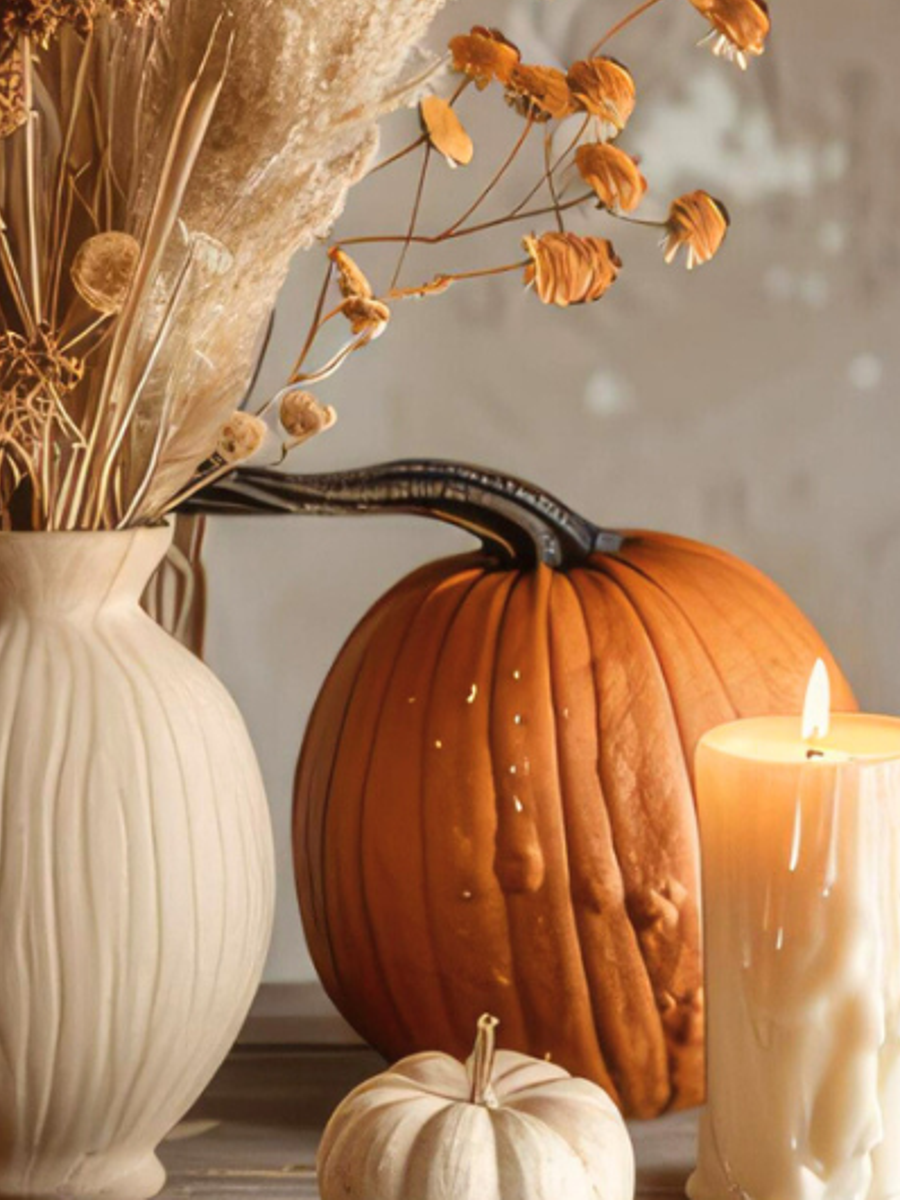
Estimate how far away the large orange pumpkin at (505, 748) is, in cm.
189.9
